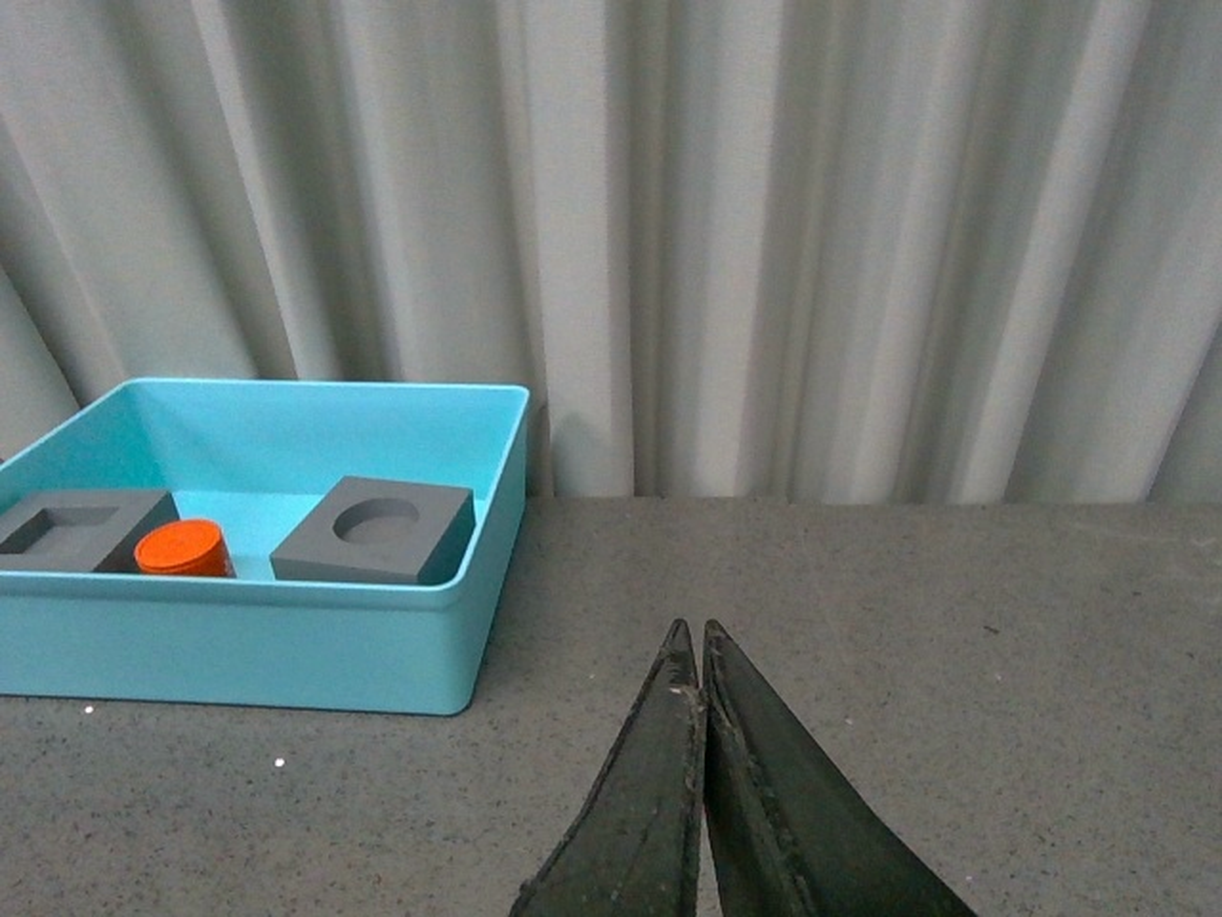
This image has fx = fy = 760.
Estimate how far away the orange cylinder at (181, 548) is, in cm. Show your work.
Real size ≈ 4.9 cm
Endpoints: (136, 548), (226, 548)
Size in pixels = 226 − 136 = 90 px
Distance = focal length × real size / size in pixels = 760 × 4.9 / 90 = 41.4 cm
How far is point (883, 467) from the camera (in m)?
0.614
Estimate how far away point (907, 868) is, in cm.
6.1
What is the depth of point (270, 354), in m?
0.601
